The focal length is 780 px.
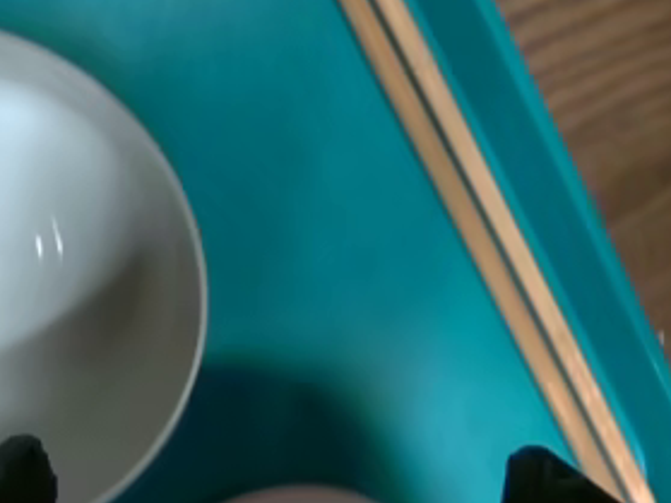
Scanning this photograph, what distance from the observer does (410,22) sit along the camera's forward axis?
8.31 inches

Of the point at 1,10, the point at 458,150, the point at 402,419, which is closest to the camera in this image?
the point at 1,10

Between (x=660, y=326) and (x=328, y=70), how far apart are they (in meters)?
0.14

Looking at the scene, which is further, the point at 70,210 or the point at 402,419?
the point at 402,419

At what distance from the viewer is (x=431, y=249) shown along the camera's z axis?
0.766 ft

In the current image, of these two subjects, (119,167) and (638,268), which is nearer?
(119,167)

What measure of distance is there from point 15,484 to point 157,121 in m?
0.14

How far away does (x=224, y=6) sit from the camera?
0.678 ft

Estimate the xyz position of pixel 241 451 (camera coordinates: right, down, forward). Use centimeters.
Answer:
(-2.9, 6.0, 23.8)

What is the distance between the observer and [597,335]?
24.5cm

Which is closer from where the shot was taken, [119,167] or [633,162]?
[119,167]

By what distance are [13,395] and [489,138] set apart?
152mm

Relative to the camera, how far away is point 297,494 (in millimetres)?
232

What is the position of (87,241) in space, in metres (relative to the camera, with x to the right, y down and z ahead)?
(-0.068, -0.003, 0.210)

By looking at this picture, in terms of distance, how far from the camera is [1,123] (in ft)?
0.65

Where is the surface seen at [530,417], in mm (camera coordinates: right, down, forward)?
(60, 51, 253)

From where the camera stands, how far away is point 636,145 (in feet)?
0.79

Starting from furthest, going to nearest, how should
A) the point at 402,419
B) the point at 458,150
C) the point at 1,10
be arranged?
the point at 402,419 → the point at 458,150 → the point at 1,10

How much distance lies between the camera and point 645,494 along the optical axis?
0.26 m

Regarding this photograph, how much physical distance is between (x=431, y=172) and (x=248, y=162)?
2.06 inches

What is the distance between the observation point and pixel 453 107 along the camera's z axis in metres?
0.22

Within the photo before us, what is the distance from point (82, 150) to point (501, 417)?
15.0cm

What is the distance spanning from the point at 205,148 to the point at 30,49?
2.32 inches
